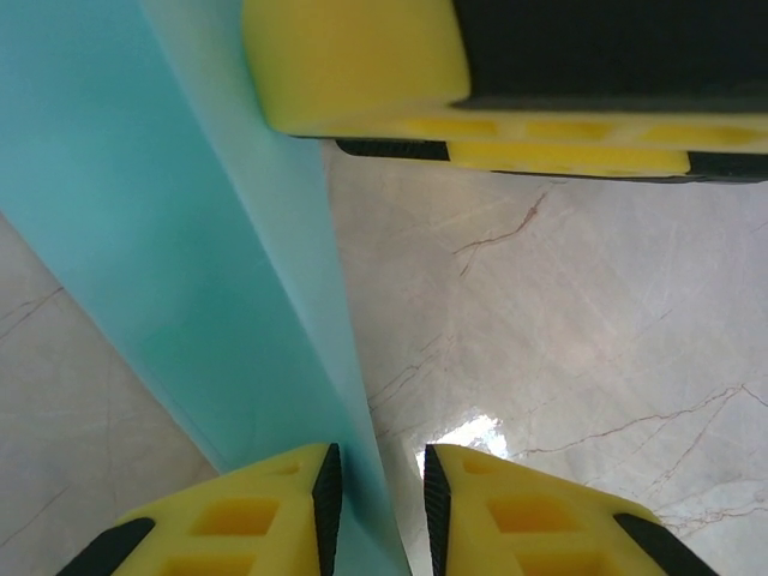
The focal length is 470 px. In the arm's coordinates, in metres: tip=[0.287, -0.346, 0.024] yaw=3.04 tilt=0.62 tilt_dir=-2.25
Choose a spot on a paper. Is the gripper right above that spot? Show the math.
Paper: at (180, 240)
Going straight down, the gripper lands at: (375, 463)
Gap right in the image ≈ -0.037 m
Gap up in the image ≈ 0.042 m
Image right, in the arm's axes = (cos(yaw), sin(yaw)) = (cos(3.04), sin(3.04)) = (-0.995, 0.101)
Image up, in the arm's axes = (-sin(yaw), cos(yaw)) = (-0.101, -0.995)
Move = gap right × image right + gap up × image up = -0.037 × (-0.995, 0.101) + 0.042 × (-0.101, -0.995) = (0.033, -0.046) m
New position = tip + move = (0.287, -0.346) + (0.033, -0.046) = (0.320, -0.392) m
Length of the move = √(0.033² + (-0.046)²) = 0.057 m
Lined up (within 0.02 m)? 0.057 ≥ 0.02, so no
